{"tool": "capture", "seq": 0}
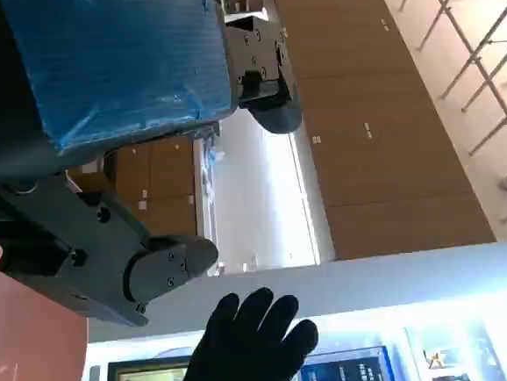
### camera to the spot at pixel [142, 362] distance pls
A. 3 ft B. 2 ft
A. 3 ft

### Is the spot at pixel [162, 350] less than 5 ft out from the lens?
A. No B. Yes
B. Yes

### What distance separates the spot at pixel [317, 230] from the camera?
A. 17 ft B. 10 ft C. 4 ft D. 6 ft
D. 6 ft

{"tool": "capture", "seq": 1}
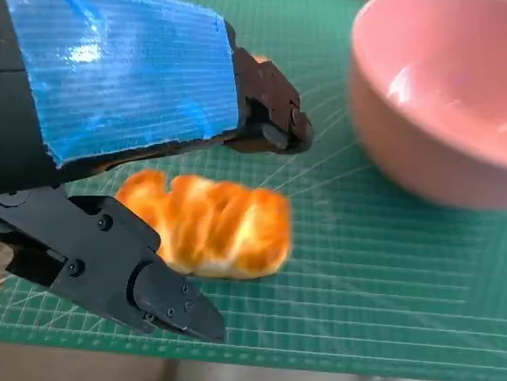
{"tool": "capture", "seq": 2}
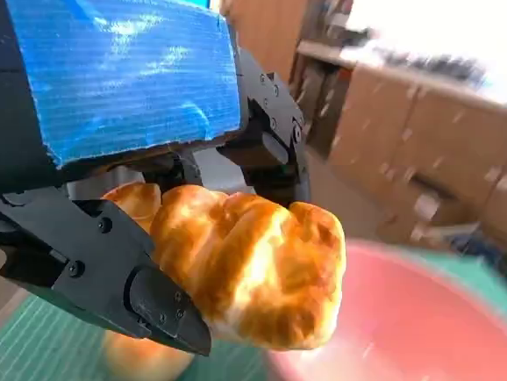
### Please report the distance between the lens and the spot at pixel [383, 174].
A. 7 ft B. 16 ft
A. 7 ft

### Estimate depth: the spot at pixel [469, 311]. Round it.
1 ft.

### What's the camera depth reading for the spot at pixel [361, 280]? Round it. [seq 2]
1 ft.

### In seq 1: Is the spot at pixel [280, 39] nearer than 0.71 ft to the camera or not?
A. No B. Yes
A. No

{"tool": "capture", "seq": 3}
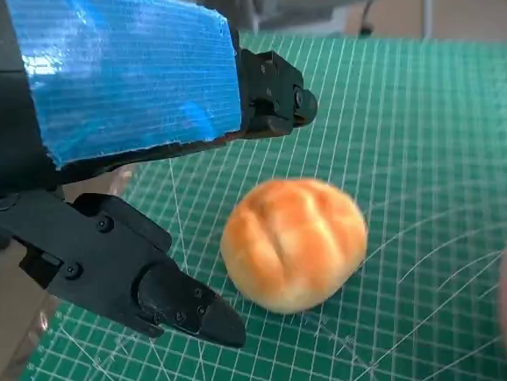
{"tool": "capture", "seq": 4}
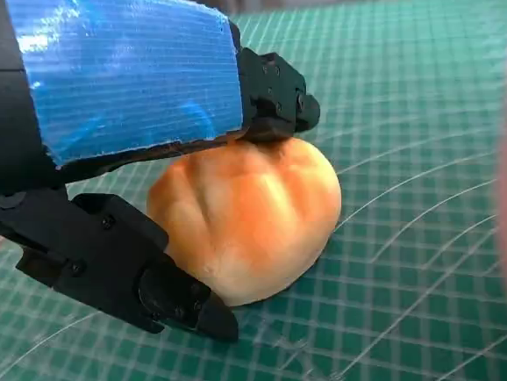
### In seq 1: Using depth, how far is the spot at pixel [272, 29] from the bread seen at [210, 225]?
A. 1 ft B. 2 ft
A. 1 ft

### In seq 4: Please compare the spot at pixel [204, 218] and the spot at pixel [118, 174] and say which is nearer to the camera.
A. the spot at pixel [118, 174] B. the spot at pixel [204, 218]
B. the spot at pixel [204, 218]

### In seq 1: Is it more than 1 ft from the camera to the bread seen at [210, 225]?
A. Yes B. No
B. No

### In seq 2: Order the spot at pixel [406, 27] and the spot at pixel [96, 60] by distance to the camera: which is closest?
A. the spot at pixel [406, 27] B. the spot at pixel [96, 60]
B. the spot at pixel [96, 60]

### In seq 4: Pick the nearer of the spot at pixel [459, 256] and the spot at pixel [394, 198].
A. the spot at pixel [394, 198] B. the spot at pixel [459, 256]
B. the spot at pixel [459, 256]

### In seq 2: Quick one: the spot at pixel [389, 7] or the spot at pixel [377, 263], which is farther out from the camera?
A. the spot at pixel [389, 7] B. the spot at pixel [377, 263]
A. the spot at pixel [389, 7]

